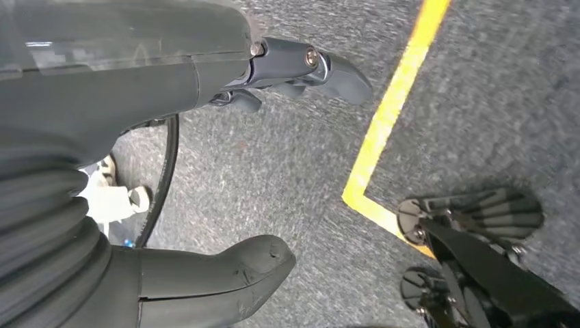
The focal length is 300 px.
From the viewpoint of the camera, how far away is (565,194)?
0.47 m

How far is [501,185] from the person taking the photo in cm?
51.9

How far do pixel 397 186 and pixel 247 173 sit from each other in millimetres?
416

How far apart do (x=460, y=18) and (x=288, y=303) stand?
806 mm

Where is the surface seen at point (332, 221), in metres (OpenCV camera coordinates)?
(0.104, 0.133, 0.726)

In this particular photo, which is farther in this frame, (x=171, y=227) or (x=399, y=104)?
(x=171, y=227)

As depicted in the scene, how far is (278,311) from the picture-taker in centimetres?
89.4

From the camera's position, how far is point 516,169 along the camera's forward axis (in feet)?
1.65

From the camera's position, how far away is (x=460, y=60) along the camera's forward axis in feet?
1.69

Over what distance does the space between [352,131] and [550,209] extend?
36.9cm

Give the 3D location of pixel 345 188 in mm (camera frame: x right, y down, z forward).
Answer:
(130, 52, 689)

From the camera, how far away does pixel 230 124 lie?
0.84 meters

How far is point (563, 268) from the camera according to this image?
0.49 metres

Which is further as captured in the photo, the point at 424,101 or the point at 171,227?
the point at 171,227

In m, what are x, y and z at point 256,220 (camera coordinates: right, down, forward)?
(-0.096, 0.157, 0.866)

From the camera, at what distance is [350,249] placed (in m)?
0.71

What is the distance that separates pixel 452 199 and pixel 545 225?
0.14m

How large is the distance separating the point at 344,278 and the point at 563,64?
1.956 ft

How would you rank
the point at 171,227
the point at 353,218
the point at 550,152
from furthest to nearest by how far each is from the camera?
the point at 171,227 → the point at 353,218 → the point at 550,152

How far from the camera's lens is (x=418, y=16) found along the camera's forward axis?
0.54m

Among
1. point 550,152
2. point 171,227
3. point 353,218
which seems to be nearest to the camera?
point 550,152

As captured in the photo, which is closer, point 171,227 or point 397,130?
point 397,130

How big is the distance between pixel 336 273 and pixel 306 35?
57.9 centimetres
